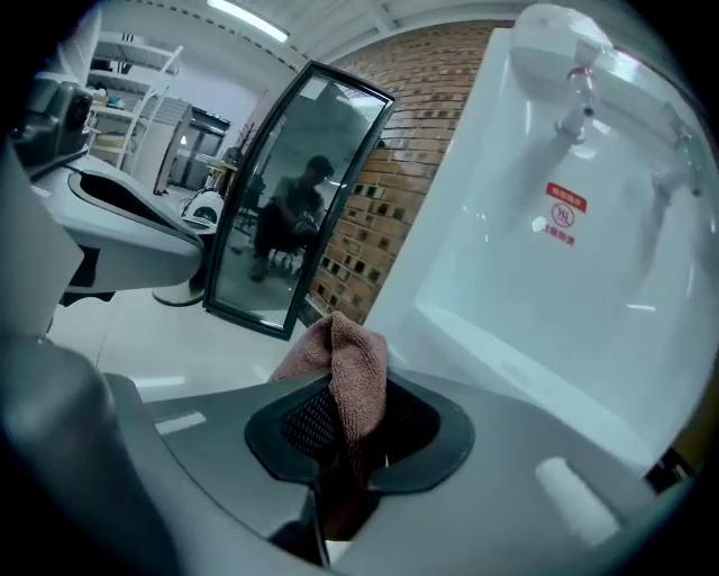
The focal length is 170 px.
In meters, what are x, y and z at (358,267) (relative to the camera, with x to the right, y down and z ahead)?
(-0.011, -0.064, 0.662)

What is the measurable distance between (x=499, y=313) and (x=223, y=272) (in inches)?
28.72

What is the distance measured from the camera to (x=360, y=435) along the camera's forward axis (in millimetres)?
67

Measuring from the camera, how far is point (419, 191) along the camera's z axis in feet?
1.74

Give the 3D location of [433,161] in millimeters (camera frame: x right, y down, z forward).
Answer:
(254, -435, 502)

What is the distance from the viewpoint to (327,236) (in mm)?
543

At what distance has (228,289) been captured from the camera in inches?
21.22

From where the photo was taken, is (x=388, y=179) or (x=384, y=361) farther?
(x=388, y=179)

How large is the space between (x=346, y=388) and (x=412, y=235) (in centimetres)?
9.7

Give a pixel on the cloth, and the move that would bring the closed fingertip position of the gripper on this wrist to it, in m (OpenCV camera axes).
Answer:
(343, 354), offset (-0.004, -0.013, -0.015)

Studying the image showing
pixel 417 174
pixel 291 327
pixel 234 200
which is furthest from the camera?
pixel 291 327

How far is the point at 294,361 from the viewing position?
0.11 meters

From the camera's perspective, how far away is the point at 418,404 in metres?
0.06

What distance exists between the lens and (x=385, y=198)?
609 millimetres

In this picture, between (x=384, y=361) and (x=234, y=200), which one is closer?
(x=384, y=361)

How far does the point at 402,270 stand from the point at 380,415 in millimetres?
84

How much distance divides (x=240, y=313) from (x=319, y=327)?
0.64 m

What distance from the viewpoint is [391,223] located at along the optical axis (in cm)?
59.0

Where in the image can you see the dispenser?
[562,259]
